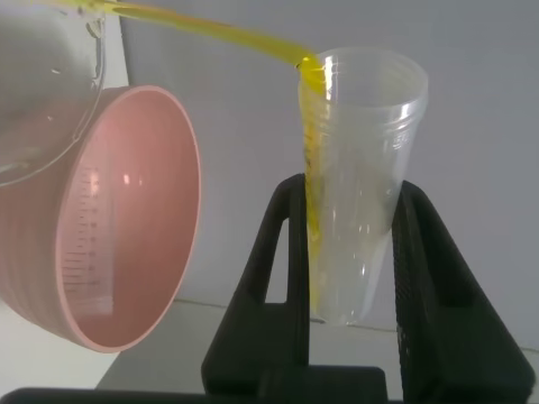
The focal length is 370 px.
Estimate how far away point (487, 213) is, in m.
0.323
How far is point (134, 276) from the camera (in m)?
0.246
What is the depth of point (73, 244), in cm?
22.0
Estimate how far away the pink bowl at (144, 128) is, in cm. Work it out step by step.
True span ≈ 14.1 cm
Opposite edges: (9, 305), (198, 155)
Span in the image = sqrt((198 - 9)^2 + (305 - 155)^2) = 241 px
Depth = focal length * true span / span in the image = 370 * 14.1 / 241 = 21.6 cm
